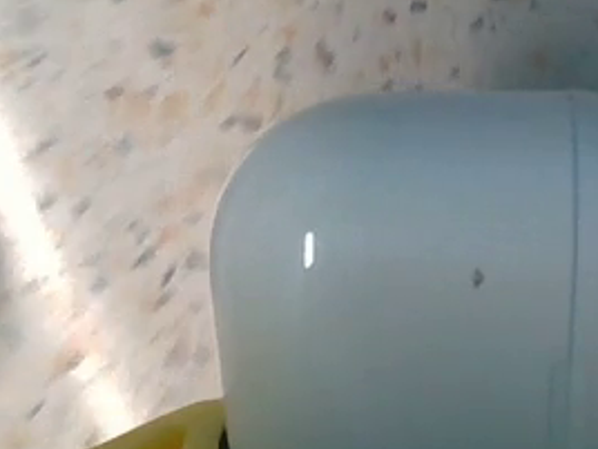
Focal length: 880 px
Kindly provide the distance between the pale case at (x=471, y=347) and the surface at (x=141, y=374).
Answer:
7.5 cm
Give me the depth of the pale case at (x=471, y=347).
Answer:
6.6 cm
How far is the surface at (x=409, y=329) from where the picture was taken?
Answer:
6.7 cm
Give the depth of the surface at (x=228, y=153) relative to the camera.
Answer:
11.9 cm
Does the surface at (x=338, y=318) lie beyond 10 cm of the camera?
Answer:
No
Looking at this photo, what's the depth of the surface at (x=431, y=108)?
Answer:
7.0 cm
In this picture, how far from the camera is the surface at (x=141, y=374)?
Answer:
13.1 cm
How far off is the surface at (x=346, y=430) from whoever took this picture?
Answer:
7.0 cm
